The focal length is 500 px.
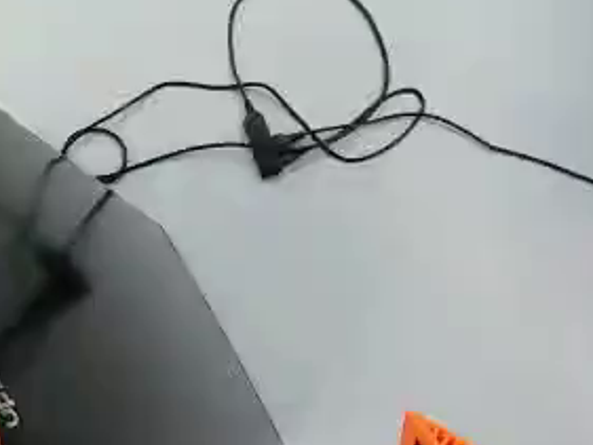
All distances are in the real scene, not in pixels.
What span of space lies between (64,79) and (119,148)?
0.625 ft

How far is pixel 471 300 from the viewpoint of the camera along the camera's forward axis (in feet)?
3.083

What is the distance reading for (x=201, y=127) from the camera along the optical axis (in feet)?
3.253

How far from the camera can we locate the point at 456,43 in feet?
3.374

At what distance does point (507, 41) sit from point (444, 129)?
0.184 m

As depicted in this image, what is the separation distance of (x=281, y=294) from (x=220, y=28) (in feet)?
1.708

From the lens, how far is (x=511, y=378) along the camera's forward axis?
0.914 meters

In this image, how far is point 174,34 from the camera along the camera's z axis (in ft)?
3.374

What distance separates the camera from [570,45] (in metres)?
1.031

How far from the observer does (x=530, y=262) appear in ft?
3.137

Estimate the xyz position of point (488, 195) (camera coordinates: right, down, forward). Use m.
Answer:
(0.324, -0.039, 0.978)

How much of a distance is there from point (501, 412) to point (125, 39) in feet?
3.211

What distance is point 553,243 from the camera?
3.162ft

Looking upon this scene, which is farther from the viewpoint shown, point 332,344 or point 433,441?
point 332,344

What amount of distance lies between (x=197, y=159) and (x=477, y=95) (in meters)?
0.506

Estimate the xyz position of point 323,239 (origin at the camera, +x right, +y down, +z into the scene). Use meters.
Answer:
(0.046, 0.034, 0.956)

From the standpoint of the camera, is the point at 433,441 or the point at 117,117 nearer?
the point at 433,441

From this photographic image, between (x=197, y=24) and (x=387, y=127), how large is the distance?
41.1 cm

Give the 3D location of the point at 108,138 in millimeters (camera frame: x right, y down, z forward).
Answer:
(-368, -166, 985)

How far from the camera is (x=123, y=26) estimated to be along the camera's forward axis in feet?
3.387

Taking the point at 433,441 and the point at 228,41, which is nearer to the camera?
the point at 433,441
